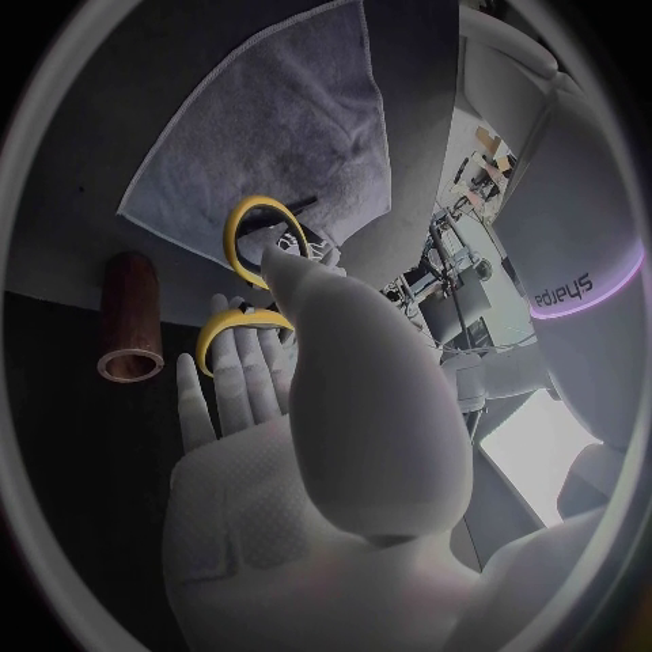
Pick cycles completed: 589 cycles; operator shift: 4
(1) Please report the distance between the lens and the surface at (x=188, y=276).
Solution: 0.235 metres
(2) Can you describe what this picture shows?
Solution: A pale robot hand is at a dark work surface with a yellow-handled tool at its fingers, near a grey cloth and a brown cylinder, with lab equipment in the background.
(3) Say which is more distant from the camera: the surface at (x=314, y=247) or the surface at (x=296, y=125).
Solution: The surface at (x=314, y=247)
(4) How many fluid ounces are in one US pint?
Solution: 16 US fluid ounces
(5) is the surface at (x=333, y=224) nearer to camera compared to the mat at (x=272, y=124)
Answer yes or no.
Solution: No
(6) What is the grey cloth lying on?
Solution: The grey cloth is lying on a dark work surface.
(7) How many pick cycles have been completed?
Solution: 589 pick cycles have been completed.
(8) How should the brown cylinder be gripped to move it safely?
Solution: Gently around its sides, keeping it steady.
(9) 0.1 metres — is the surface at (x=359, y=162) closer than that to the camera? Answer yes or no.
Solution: No
